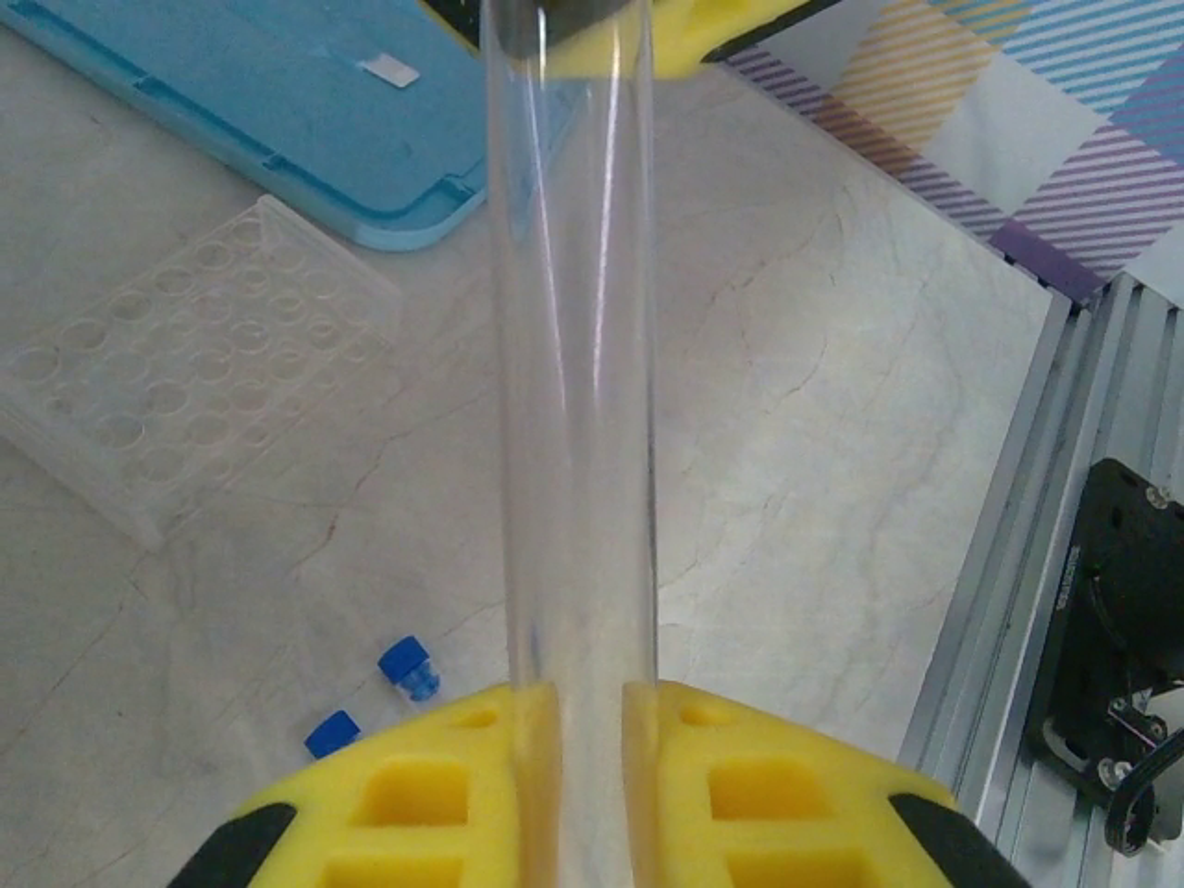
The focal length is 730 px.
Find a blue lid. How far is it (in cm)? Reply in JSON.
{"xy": [404, 655], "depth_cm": 25.1}
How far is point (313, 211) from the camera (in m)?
0.35
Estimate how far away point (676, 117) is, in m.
0.48
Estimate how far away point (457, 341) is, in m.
0.34
